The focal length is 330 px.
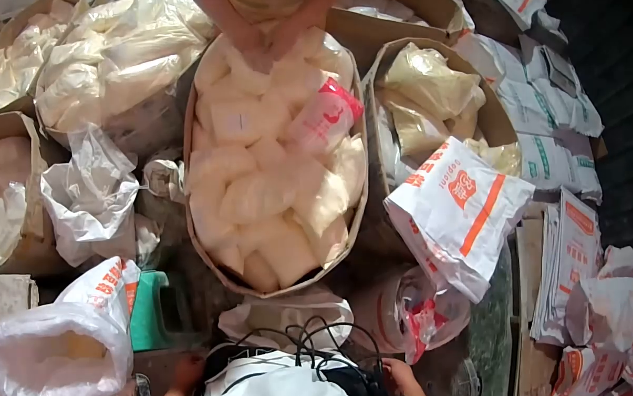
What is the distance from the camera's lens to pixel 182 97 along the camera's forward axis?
104.9 cm

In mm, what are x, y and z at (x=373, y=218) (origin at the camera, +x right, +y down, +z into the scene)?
(185, 62, 1037)

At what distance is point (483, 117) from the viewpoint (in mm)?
1215

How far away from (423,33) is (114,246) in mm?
1444

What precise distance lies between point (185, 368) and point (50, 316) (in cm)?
32.6

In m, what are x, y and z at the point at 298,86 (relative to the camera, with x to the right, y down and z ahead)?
(-0.047, -0.339, 0.941)

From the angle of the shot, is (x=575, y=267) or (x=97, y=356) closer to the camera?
(x=97, y=356)

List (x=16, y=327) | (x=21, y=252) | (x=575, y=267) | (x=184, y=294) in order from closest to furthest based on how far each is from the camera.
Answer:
(x=16, y=327) → (x=21, y=252) → (x=184, y=294) → (x=575, y=267)

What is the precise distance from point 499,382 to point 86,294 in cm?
203.1

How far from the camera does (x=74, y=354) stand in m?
0.694

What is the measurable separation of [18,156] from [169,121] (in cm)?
76.1

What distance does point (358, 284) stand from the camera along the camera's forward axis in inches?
57.61

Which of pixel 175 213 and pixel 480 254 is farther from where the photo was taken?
pixel 175 213

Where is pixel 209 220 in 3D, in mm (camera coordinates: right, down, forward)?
(-279, 54, 813)

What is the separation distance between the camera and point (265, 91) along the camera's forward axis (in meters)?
0.904

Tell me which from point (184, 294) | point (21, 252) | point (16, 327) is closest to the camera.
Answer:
point (16, 327)

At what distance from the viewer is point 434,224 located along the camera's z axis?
87.8cm

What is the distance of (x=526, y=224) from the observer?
5.227 ft

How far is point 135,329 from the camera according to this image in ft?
3.015

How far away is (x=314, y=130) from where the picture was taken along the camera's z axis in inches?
35.51

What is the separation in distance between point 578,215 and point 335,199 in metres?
1.706

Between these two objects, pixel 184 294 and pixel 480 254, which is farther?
pixel 184 294

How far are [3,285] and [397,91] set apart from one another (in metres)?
1.537
